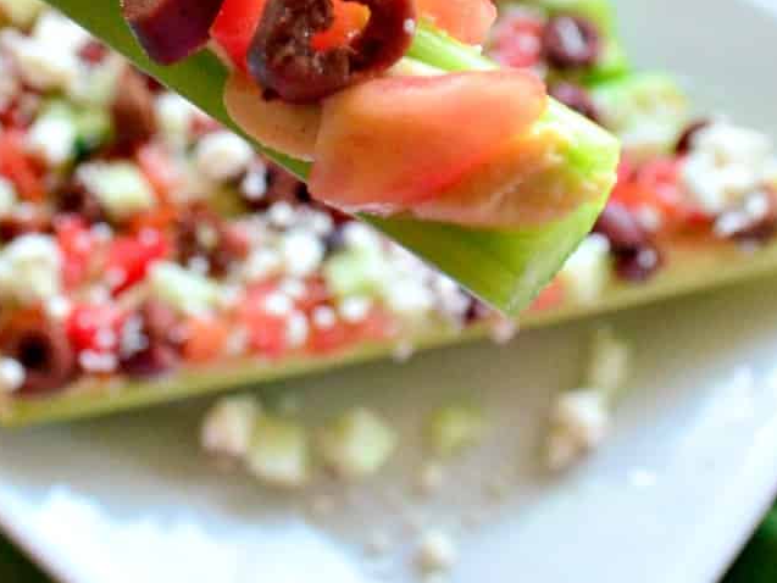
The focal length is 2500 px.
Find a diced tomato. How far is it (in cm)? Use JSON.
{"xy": [418, 134], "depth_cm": 22.1}
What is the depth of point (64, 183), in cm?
31.3
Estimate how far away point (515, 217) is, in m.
0.223
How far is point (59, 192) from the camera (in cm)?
31.2
